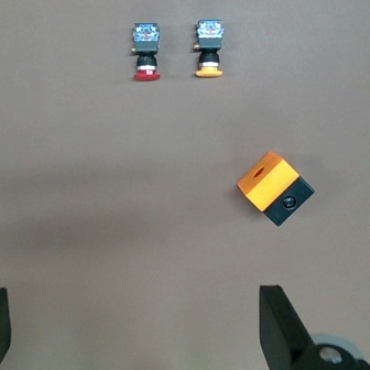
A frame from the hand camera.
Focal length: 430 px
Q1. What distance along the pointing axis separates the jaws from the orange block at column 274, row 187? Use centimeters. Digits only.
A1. 40.5

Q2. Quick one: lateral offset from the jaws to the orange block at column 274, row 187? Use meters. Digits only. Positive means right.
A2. +0.166

